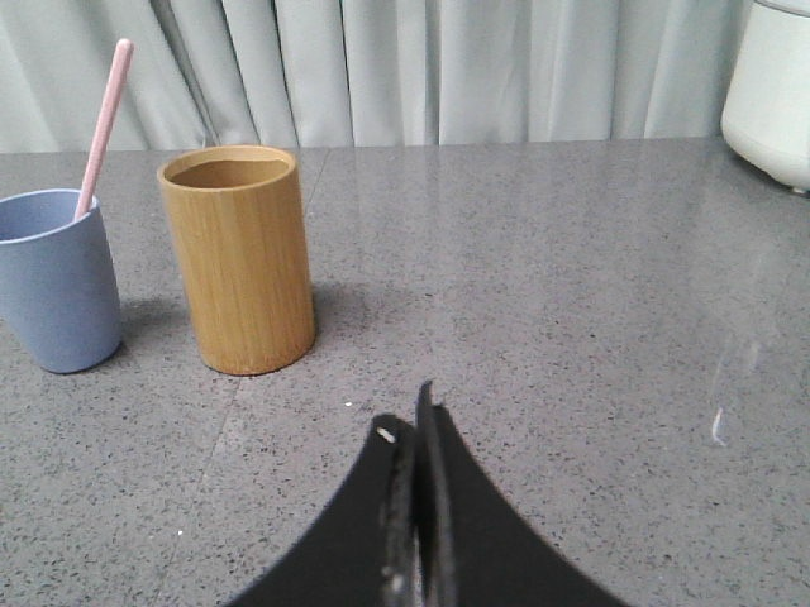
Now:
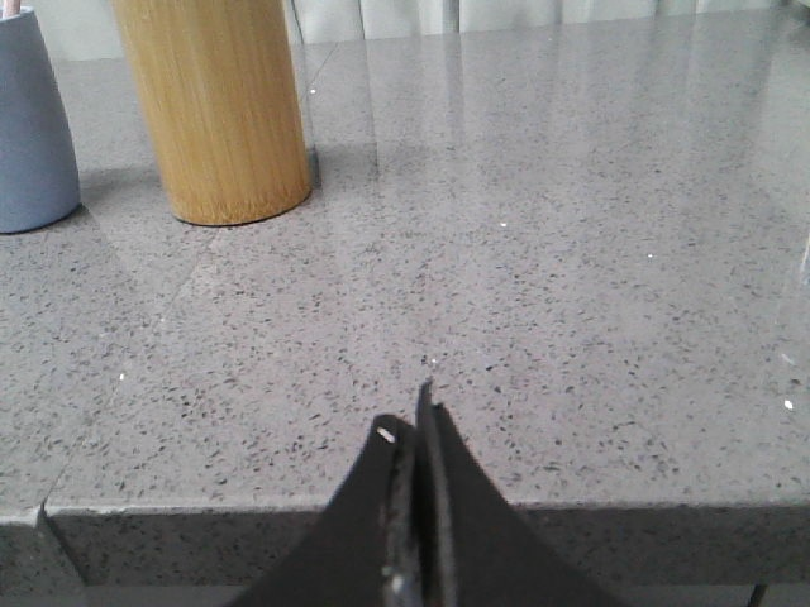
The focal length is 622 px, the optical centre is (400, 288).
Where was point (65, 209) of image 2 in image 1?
[110, 349]
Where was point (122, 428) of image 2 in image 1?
[186, 582]
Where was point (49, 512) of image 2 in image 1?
out of view
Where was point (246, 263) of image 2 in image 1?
[266, 418]
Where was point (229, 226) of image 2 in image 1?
[250, 376]
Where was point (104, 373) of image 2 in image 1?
[165, 529]
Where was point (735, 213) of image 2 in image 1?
[647, 386]
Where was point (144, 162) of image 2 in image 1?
[170, 294]
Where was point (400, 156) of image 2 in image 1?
[388, 301]
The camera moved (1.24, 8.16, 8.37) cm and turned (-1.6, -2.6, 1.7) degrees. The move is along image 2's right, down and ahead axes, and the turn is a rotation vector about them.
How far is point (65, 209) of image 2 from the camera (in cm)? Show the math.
Same point in image 1: (110, 349)
Lens distortion: small
Without the rotation = (110, 349) rotated by (1.6, 2.6, -1.7) degrees = (146, 338)
Shift in y = 338 − 209 = 129 px
Pixels from centre = 338 − 288 = 50 px
Depth = (focal length × move down − pixels from centre × move ahead) ÷ shift = (622 × 8.16 − 50 × 8.37) ÷ 129 = (5075.52 − 418.5) ÷ 129 = 4657.02 ÷ 129 = 36.1 cm
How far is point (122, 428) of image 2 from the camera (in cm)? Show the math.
Same point in image 1: (186, 582)
Lens distortion: small
Without the rotation = (186, 582) rotated by (1.6, 2.6, -1.7) degrees = (228, 563)
Shift in y = 563 − 428 = 135 px
Pixels from centre = 563 − 288 = 275 px
Depth = (focal length × move down − pixels from centre × move ahead) ÷ shift = (622 × 8.16 − 275 × 8.37) ÷ 135 = (5075.52 − 2301.75) ÷ 135 = 2773.77 ÷ 135 = 20.5 cm
